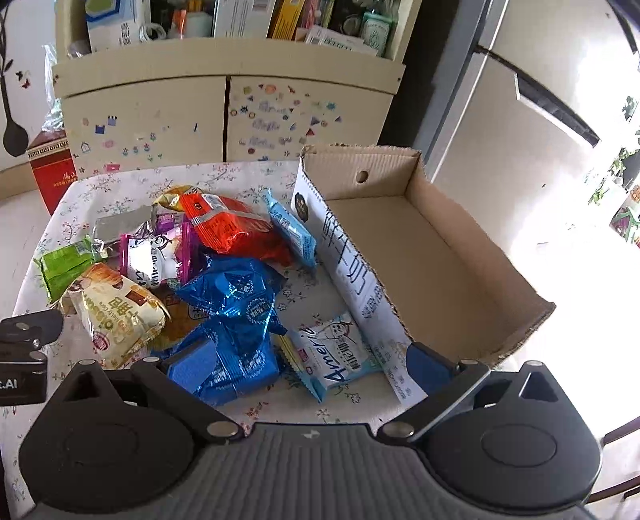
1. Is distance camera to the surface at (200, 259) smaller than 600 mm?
yes
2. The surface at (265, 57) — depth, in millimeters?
Close to 328 mm.
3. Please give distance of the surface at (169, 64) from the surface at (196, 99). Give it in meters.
Just about 0.071 m.
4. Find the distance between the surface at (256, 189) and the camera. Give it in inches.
About 16.0 in from the camera.
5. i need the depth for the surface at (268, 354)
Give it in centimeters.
Its depth is about 19.6 cm.
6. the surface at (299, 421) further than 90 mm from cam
yes
